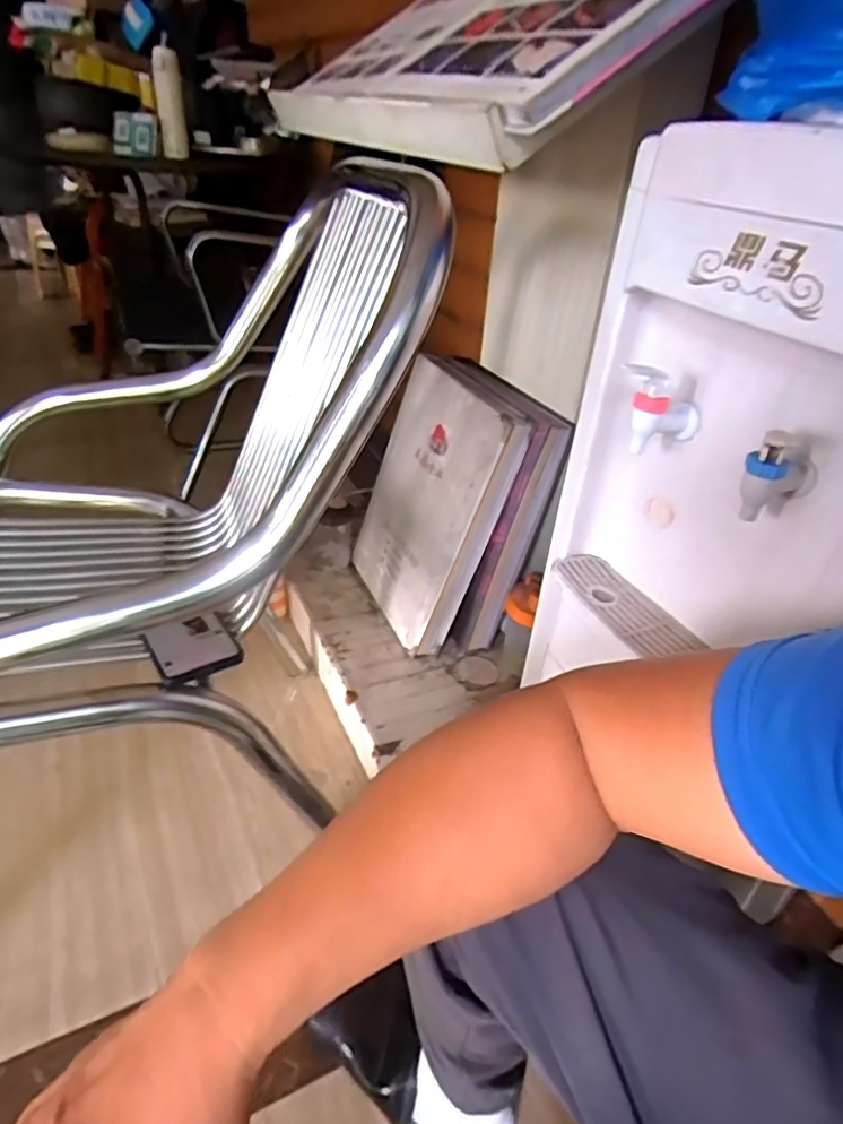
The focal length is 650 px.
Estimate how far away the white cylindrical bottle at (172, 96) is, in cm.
151.1
